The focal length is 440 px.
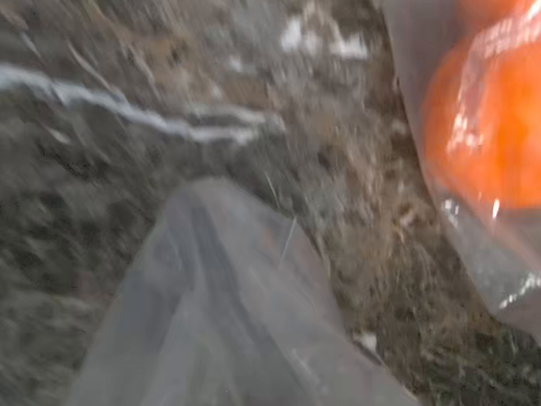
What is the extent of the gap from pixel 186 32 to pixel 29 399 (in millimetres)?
136

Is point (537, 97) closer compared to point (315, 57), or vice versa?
point (537, 97)

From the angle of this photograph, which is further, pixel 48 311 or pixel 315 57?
pixel 315 57

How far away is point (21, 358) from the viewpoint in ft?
0.468

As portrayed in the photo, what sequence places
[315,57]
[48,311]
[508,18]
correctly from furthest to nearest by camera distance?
[315,57] > [508,18] > [48,311]

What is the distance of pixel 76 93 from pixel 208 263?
7.3 cm

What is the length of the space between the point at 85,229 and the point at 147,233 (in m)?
0.020

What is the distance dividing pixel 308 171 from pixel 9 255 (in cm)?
11.2

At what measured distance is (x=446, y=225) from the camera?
20.3 cm

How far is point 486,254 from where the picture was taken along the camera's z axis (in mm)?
199

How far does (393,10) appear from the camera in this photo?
0.221m

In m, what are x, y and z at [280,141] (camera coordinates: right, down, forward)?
(0.005, -0.024, 0.187)

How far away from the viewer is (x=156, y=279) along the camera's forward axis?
160 millimetres

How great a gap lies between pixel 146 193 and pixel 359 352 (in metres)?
0.103

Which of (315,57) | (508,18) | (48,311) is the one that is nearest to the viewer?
(48,311)

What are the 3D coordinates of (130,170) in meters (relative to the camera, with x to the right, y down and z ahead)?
(-0.050, -0.010, 0.165)

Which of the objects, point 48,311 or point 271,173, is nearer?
point 48,311

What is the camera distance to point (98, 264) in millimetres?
155

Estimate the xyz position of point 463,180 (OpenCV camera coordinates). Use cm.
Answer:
(8.2, -0.9, 18.0)

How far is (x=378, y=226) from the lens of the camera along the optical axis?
0.635 feet

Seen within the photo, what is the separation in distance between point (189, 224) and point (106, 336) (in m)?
0.046

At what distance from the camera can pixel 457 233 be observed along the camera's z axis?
202 millimetres

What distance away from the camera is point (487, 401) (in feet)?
0.634
